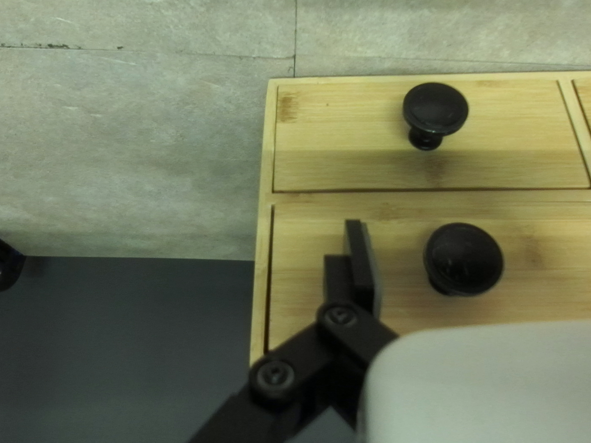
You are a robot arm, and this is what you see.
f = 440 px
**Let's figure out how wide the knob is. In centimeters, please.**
~3.1 cm.

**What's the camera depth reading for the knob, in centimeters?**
~17.6 cm.

